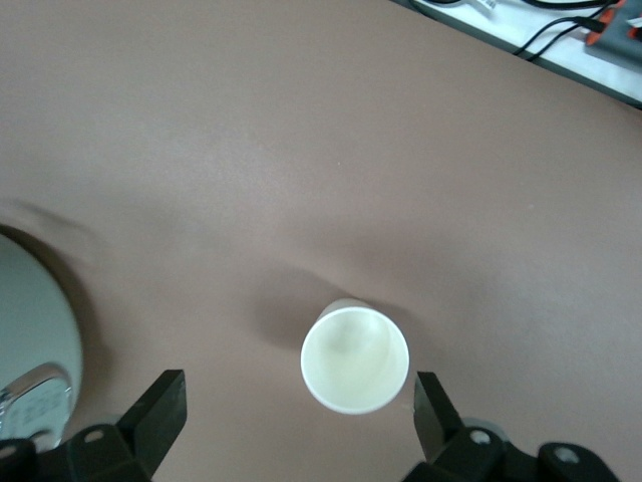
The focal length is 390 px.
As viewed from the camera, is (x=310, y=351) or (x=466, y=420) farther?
(x=466, y=420)

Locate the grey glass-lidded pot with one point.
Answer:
[30,340]

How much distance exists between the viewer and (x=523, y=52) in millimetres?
351

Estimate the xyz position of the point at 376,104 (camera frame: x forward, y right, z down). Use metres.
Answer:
(0.344, 0.046, -0.124)

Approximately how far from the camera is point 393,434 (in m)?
0.37

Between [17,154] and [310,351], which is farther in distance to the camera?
[17,154]

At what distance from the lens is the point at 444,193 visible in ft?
1.15

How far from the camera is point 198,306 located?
0.36m

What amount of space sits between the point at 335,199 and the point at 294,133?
0.227 ft

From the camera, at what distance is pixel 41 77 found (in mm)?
344

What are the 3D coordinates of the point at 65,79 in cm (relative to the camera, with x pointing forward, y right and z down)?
(34.4, -23.1, -14.7)

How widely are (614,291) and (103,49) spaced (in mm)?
510

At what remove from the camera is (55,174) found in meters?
0.35

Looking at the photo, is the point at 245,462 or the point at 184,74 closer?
the point at 184,74

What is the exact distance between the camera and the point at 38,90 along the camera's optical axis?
34.4 cm

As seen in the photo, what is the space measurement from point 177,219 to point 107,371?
0.519 feet

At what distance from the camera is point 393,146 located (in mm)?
346

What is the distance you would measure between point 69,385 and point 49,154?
0.20m
